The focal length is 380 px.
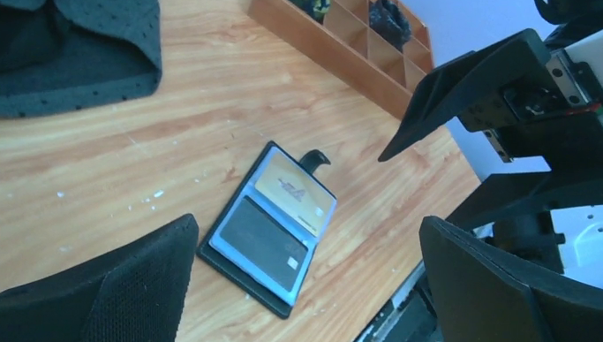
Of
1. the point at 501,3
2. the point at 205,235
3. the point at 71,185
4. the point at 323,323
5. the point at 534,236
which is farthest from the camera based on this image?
the point at 501,3

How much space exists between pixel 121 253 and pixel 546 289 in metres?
0.102

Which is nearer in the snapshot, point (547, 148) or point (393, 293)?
point (547, 148)

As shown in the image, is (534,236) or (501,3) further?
(501,3)

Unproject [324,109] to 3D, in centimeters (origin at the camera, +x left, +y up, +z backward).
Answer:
(-3.1, 8.3, -51.2)

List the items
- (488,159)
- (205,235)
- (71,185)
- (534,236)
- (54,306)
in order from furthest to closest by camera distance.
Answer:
(488,159) → (534,236) → (205,235) → (71,185) → (54,306)

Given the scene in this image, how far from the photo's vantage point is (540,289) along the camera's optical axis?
7.6 cm

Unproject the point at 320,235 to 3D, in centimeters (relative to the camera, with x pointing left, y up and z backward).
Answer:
(-2.0, -6.7, -39.4)

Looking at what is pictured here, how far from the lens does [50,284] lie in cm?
8.2

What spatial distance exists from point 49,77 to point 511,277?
341 millimetres

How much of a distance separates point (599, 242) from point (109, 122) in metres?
0.495

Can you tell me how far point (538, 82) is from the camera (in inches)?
9.30

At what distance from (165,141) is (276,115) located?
0.145m

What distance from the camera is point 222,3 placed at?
47.5 centimetres

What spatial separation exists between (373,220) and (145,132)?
0.285 meters

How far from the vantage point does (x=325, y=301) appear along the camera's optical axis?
0.379 metres

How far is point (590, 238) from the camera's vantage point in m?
0.393

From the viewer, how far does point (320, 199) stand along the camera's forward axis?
41.2 centimetres

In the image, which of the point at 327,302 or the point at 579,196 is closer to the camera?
the point at 579,196

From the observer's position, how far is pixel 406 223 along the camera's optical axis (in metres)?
0.519

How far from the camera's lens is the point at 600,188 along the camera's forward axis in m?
0.227

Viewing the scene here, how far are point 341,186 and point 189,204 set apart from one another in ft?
0.651

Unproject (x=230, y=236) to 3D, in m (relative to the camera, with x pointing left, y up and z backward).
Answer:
(0.061, -0.057, -0.332)
